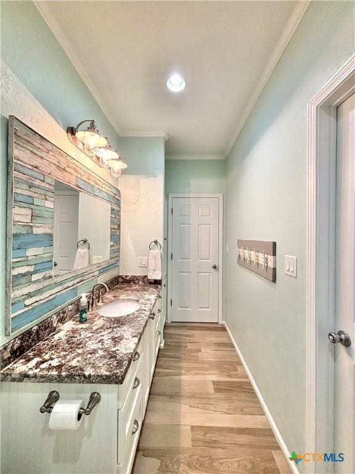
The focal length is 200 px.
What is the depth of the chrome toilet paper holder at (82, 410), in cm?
76.9
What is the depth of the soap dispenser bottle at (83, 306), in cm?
127.5
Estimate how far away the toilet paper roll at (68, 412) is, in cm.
72.1
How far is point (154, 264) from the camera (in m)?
2.197
